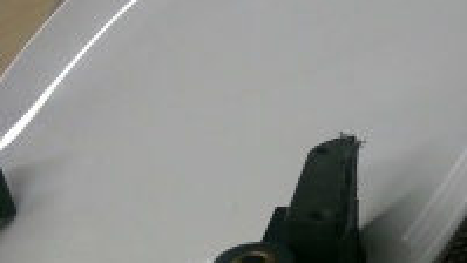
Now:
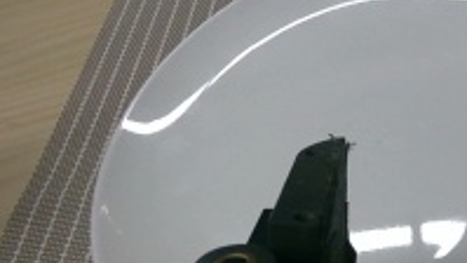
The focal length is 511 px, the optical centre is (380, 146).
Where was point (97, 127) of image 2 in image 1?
hidden
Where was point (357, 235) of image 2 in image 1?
hidden
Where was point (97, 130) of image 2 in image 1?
hidden
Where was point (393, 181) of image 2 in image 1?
hidden
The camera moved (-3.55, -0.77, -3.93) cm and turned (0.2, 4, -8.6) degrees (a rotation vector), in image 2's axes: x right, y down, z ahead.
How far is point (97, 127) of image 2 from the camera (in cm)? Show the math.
Match in image 1: hidden, so can't triangulate
Depth ≈ 25.2 cm
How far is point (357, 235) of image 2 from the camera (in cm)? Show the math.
Match in image 1: hidden, so can't triangulate
Depth ≈ 17.2 cm
